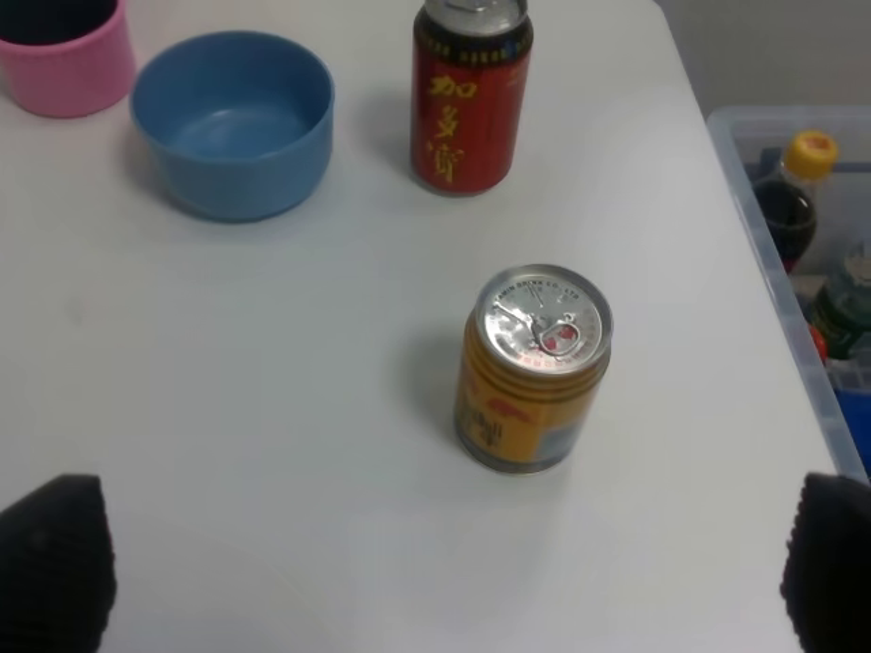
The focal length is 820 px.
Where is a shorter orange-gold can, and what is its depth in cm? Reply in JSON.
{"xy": [535, 369], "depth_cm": 33.3}
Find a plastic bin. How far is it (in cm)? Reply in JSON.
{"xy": [817, 259], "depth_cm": 67.6}
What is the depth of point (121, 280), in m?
0.461
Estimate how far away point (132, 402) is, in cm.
41.7
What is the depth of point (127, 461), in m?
0.398
